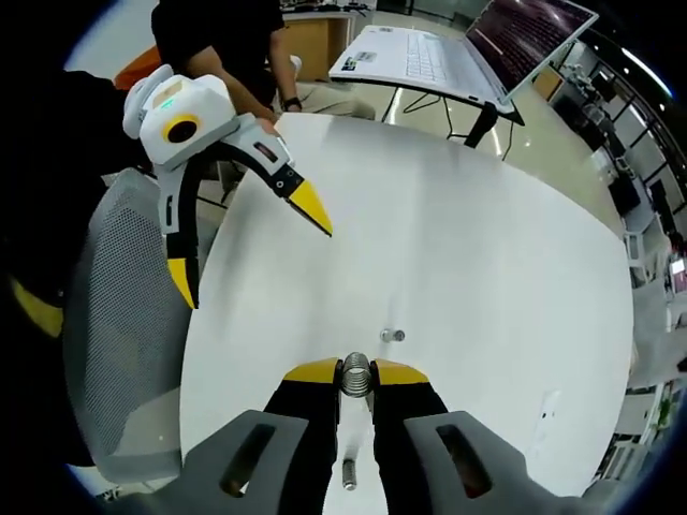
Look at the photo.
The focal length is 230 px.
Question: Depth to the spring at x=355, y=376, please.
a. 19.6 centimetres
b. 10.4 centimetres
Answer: b

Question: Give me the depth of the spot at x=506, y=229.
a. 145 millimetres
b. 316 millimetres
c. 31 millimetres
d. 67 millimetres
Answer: b

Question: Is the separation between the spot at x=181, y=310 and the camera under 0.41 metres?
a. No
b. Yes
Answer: b

